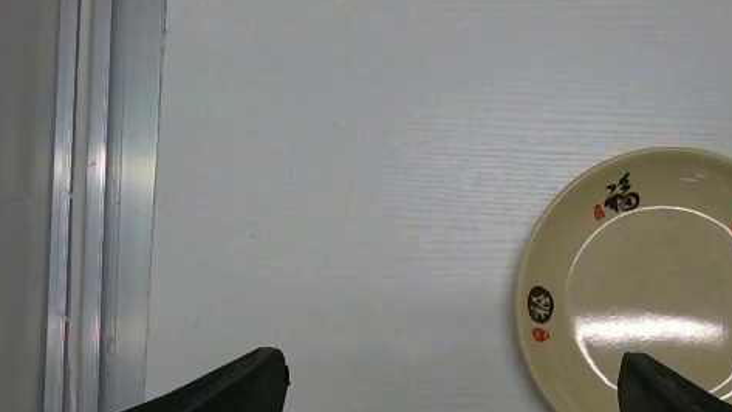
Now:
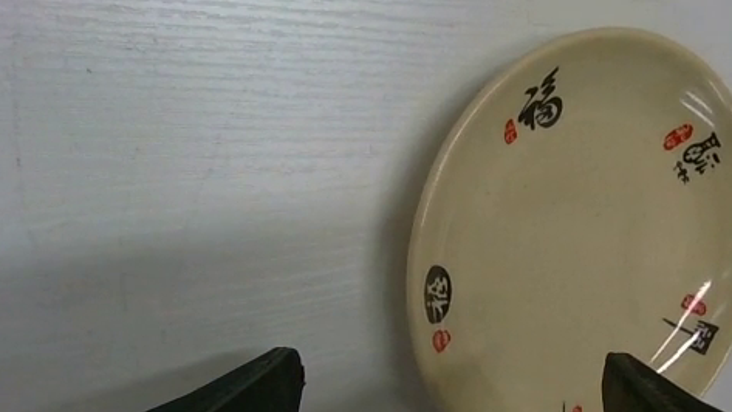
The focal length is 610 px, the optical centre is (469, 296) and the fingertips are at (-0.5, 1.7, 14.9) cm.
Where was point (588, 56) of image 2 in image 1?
[653, 165]
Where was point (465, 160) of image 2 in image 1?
[560, 224]
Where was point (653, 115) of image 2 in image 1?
[720, 206]
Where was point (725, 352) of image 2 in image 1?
out of view
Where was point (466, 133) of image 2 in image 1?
[561, 208]
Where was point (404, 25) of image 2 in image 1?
[536, 155]
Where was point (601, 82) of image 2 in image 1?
[669, 183]
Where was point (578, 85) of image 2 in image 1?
[649, 185]
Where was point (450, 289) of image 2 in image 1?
[552, 305]
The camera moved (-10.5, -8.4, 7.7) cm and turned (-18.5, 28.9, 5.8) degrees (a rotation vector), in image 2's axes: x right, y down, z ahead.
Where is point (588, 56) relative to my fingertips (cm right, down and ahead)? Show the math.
Match in image 1: (653, 165)
Lens distortion: small
Without the rotation = (653, 165) rotated by (18.5, -28.9, -5.8) degrees = (312, -68)
Parallax in x = 312 - 588 = -276 px
Pixels from centre = 312 - 469 = -157 px
Depth = (focal length × move right - pixels from centre × move ahead) / parallax = (610 × (-10.5) - (-157) × 7.7) / (-276) = (-6405 - (-1208.9)) / (-276) = -5196.1 / (-276) = 18.8 cm
Right of the camera = (x - centre x) × depth / focal length = (588 - 469) × 18.8 / 610 = 3.7 cm
Down from the camera = (y - centre y) × depth / focal length = (56 - 296) × 18.8 / 610 = -7.4 cm
From the fingertips = (right, down, depth) - fingertips = (3.7, -7.4, 18.8) - (-0.5, 1.7, 14.9) = (4.2, -9.1, 3.9) cm
Would closing now pinch that exact spot? no
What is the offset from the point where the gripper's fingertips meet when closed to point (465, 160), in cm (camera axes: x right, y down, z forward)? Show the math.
Match in image 1: (560, 224)
Lens distortion: small
Without the rotation = (560, 224) rotated by (18.5, -28.9, -5.8) degrees = (211, -1)
Parallax in x = 211 - 465 = -254 px
Pixels from centre = 211 - 469 = -258 px
Depth = (focal length × move right - pixels from centre × move ahead) / parallax = (610 × (-10.5) - (-258) × 7.7) / (-254) = (-6405 - (-1986.6)) / (-254) = -4418.4 / (-254) = 17.4 cm
Right of the camera = (x - centre x) × depth / focal length = (465 - 469) × 17.4 / 610 = -0.1 cm
Down from the camera = (y - centre y) × depth / focal length = (160 - 296) × 17.4 / 610 = -3.9 cm
From the fingertips = (right, down, depth) - fingertips = (-0.1, -3.9, 17.4) - (-0.5, 1.7, 14.9) = (0.4, -5.6, 2.5) cm
Would closing now pinch that exact spot? no
